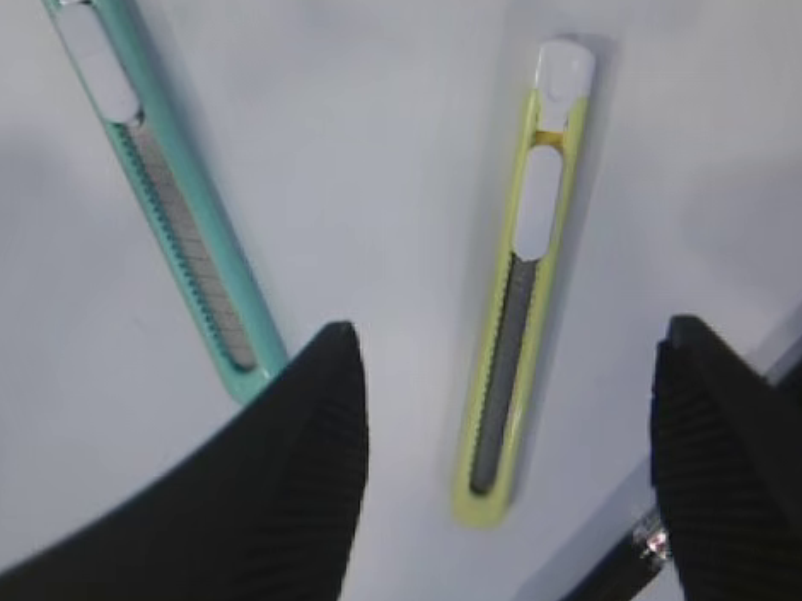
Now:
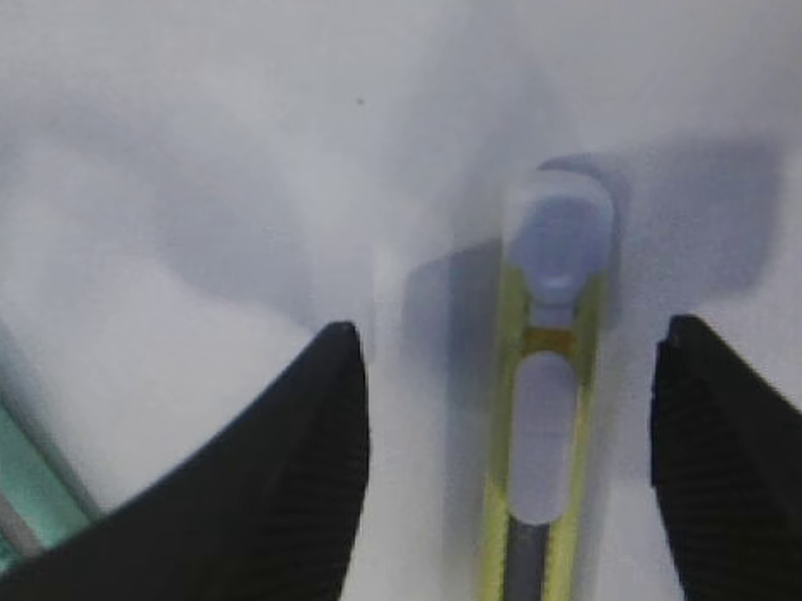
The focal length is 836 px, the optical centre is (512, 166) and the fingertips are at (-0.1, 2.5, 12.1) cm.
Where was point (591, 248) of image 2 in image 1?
[579, 84]
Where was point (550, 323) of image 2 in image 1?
[551, 129]
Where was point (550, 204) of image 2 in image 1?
[556, 52]
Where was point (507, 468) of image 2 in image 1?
[514, 221]
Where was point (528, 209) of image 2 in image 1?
[542, 54]
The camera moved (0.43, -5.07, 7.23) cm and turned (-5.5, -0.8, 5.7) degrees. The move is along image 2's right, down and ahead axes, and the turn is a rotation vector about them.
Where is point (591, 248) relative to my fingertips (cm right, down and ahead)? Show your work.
In image 1: (579, 84)
Lens distortion: small
With the camera's turn undone = (579, 84) rotated by (5.5, 0.8, -5.7) degrees = (579, -5)
Parallax in y = -5 - 248 = -253 px
Pixels from centre = -5 - 166 = -171 px
Depth = (focal length · move down - pixels from centre · move ahead) / parallax = (836 · (-5.07) - (-171) · 7.23) / (-253) = (-4238.52 - (-1236.33)) / (-253) = -3002.19 / (-253) = 11.9 cm
Right of the camera = (x - centre x) · depth / focal length = (591 - 512) · 11.9 / 836 = 1.1 cm
Down from the camera = (y - centre y) · depth / focal length = (248 - 166) · 11.9 / 836 = 1.2 cm
From the fingertips = (right, down, depth) - fingertips = (1.1, 1.2, 11.9) - (-0.1, 2.5, 12.1) = (1.2, -1.3, -0.2) cm
Is that point where the fingertips would close? maybe
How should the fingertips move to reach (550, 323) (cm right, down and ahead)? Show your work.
In image 1: (551, 129)
Lens distortion: small
With the camera's turn undone = (551, 129) rotated by (5.5, 0.8, -5.7) degrees = (555, 44)
Parallax in y = 44 - 323 = -279 px
Pixels from centre = 44 - 166 = -122 px
Depth = (focal length · move down - pixels from centre · move ahead) / parallax = (836 · (-5.07) - (-122) · 7.23) / (-279) = (-4238.52 - (-882.06)) / (-279) = -3356.46 / (-279) = 12.0 cm
Right of the camera = (x - centre x) · depth / focal length = (550 - 512) · 12.0 / 836 = 0.5 cm
Down from the camera = (y - centre y) · depth / focal length = (323 - 166) · 12.0 / 836 = 2.3 cm
From the fingertips = (right, down, depth) - fingertips = (0.5, 2.3, 12.0) - (-0.1, 2.5, 12.1) = (0.6, -0.2, -0.1) cm
Is that point where the fingertips would close? yes
